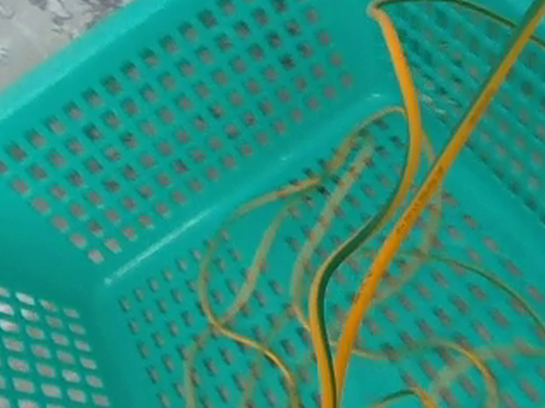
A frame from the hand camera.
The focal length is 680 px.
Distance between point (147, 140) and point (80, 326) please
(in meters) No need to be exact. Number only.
0.10
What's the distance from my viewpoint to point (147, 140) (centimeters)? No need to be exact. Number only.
33
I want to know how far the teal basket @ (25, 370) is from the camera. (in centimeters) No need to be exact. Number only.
28
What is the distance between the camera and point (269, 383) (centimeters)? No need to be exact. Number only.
30
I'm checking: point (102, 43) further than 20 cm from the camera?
yes
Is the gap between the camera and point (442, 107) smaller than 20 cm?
no
